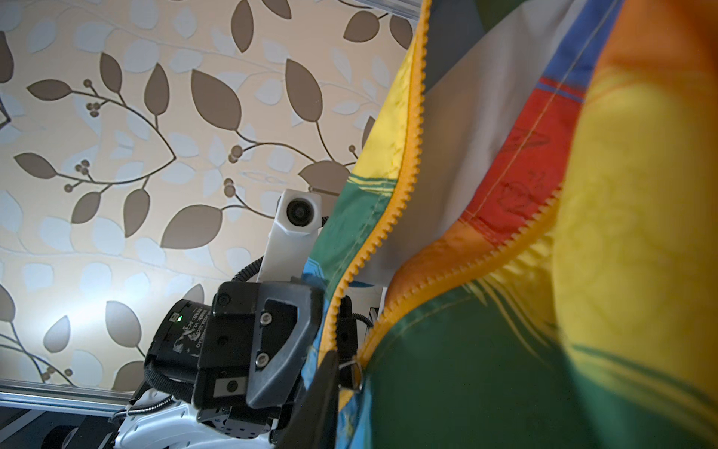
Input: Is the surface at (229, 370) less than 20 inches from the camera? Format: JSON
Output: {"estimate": true}
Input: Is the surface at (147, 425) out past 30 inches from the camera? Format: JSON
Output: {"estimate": false}
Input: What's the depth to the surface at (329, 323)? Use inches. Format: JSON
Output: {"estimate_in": 4.5}
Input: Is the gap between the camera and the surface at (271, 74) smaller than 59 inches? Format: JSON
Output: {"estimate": true}
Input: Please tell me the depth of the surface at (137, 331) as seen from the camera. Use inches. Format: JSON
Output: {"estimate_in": 23.5}
